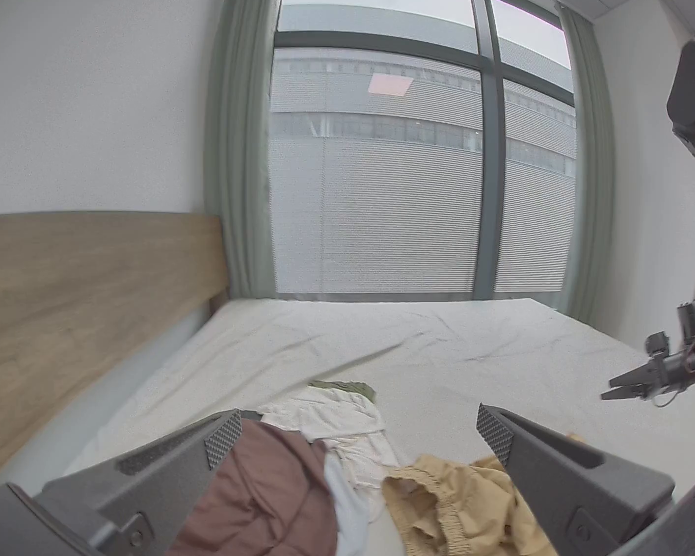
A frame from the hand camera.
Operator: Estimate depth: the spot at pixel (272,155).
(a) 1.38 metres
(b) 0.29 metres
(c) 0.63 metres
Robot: a
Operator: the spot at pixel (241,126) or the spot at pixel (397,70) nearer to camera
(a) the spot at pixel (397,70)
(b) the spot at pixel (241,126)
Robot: b
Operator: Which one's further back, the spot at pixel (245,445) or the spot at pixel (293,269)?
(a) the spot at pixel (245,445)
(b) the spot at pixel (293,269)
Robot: b
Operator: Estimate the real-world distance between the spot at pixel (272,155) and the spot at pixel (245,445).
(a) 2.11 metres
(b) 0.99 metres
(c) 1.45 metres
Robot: c
